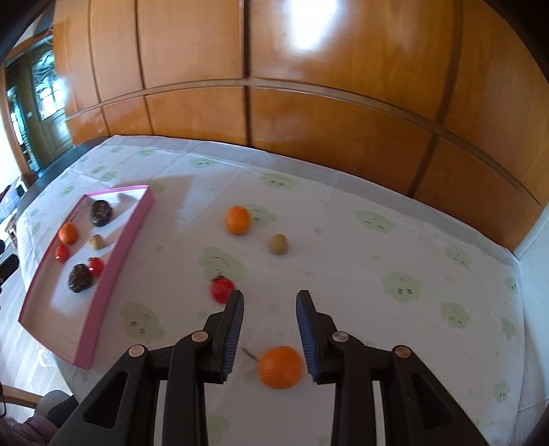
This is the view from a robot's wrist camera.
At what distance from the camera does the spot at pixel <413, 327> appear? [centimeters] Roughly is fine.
20

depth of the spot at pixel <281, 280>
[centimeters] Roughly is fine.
25

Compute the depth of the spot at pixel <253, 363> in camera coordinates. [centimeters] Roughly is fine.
18

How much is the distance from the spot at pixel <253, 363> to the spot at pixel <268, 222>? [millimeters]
193

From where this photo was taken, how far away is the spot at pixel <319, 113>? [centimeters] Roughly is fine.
37

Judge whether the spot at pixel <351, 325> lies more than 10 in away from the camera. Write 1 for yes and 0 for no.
0

